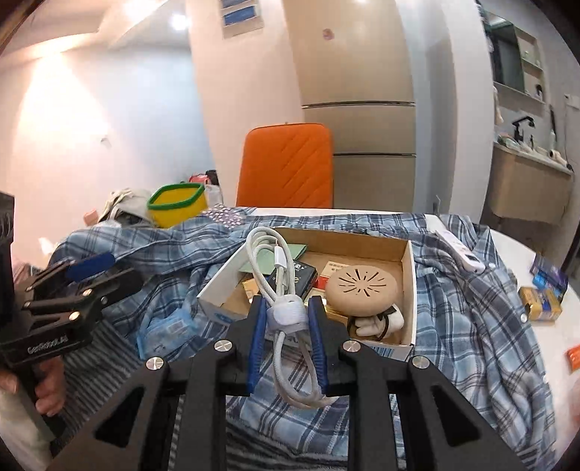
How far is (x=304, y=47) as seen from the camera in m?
0.765

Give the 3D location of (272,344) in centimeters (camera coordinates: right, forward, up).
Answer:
(-2.0, 23.8, -12.3)

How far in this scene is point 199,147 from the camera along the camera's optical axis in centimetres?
301.9

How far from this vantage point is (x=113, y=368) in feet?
0.570

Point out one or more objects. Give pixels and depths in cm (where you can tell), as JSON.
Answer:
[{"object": "plaid shirt", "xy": [473, 308], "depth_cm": 20.8}, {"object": "coiled white cable", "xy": [278, 267]}, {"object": "open cardboard box", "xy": [408, 286]}]

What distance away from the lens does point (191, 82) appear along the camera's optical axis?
2.582 meters

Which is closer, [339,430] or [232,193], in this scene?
[339,430]

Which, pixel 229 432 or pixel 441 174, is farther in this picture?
pixel 441 174

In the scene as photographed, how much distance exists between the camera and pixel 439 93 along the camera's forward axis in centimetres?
92.9

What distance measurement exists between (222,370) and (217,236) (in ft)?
1.252

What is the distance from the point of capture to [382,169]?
3.241ft

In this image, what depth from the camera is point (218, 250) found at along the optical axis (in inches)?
15.40

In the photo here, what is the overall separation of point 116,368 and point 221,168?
182.6 centimetres

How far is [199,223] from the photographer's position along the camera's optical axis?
461mm

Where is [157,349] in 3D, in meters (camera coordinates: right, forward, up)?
(-0.157, 0.212, -0.134)

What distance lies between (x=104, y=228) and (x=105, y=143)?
247.2 centimetres

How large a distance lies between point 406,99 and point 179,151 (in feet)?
9.422

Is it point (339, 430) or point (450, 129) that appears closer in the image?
point (339, 430)
